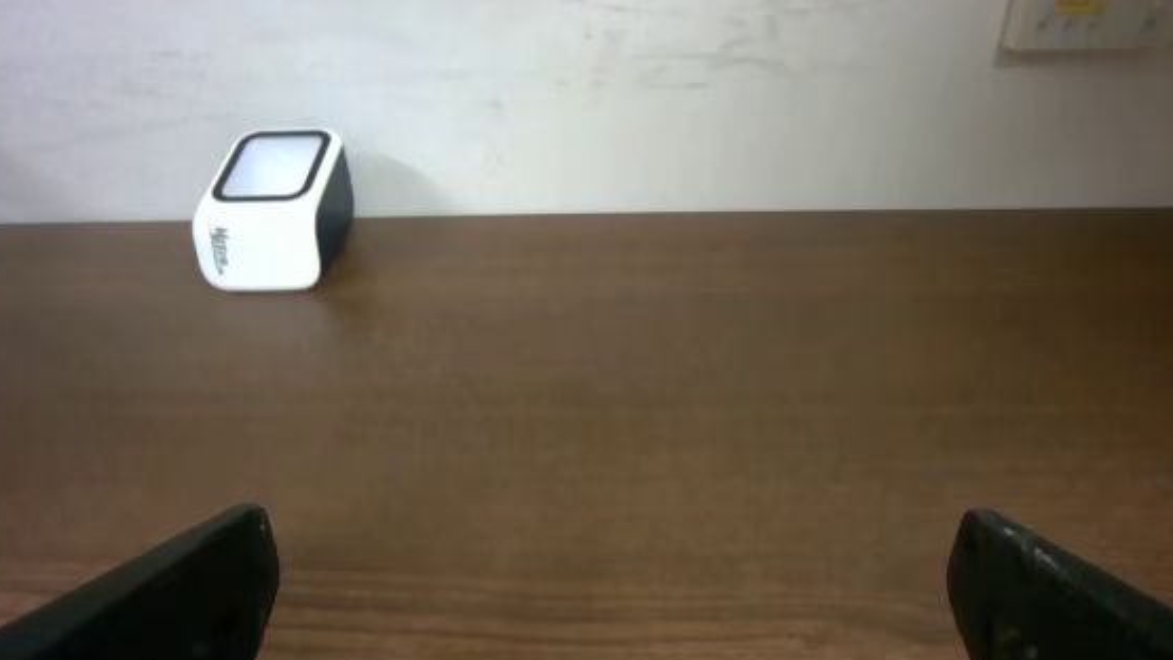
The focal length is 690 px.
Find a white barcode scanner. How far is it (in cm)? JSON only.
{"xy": [273, 210], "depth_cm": 49.2}
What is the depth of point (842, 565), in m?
0.292
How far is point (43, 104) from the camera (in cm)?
58.6
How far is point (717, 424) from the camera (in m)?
0.375
